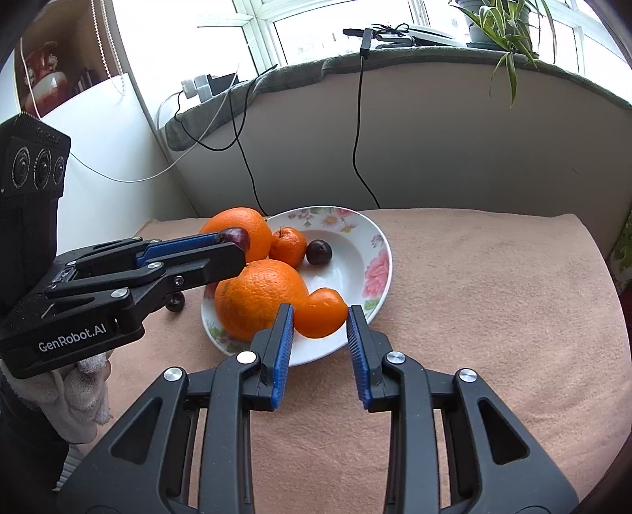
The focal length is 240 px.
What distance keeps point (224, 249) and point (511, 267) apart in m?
0.235

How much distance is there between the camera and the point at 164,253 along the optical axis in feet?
0.408

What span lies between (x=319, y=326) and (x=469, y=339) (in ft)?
0.397

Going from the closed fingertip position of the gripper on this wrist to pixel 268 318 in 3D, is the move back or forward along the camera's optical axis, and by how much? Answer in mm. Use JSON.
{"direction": "forward", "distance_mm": 21}

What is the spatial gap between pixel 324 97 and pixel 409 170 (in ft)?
0.601

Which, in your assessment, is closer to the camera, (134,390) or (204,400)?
(204,400)

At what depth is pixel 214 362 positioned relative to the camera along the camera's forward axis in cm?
19.1

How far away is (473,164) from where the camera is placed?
323 mm

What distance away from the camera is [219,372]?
0.223 feet

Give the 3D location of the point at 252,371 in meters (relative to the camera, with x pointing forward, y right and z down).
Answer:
(0.073, -0.022, 0.041)

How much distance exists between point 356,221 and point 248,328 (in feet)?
0.468

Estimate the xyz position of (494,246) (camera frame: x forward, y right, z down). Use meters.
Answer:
(0.197, 0.177, -0.003)

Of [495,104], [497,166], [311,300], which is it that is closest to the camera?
[311,300]

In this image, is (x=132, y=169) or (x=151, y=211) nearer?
(x=132, y=169)

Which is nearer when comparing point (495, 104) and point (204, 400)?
point (204, 400)

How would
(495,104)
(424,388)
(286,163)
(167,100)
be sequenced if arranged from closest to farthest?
(424,388) → (495,104) → (286,163) → (167,100)

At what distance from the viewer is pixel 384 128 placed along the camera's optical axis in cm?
33.7

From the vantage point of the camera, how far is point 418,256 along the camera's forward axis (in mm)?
219

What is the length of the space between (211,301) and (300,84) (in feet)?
1.111

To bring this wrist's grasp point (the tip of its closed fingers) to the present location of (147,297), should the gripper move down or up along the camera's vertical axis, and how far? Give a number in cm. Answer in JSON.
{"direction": "up", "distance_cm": 1.8}

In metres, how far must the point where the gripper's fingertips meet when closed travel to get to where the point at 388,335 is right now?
0.073

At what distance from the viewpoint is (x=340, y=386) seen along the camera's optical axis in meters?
0.152

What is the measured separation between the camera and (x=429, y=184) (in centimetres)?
37.7

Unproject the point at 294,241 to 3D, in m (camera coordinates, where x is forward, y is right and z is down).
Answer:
(0.233, -0.022, -0.008)

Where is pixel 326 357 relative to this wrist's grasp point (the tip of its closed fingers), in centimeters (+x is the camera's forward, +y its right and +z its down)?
(4.3, 0.5, 4.5)

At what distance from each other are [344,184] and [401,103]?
0.596 ft

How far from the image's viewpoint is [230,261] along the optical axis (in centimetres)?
11.9
